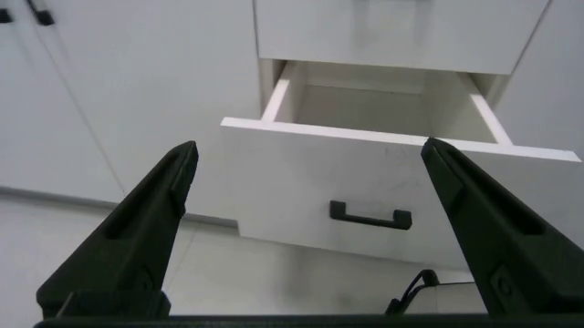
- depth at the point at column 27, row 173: 744 mm
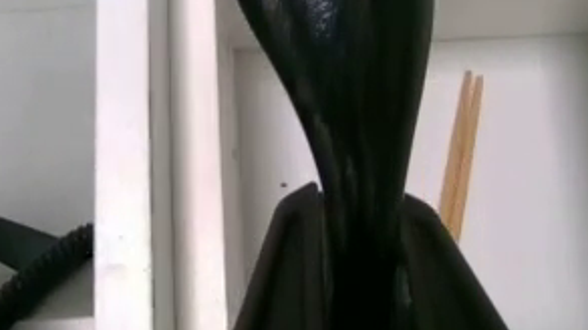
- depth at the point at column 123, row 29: 222 mm
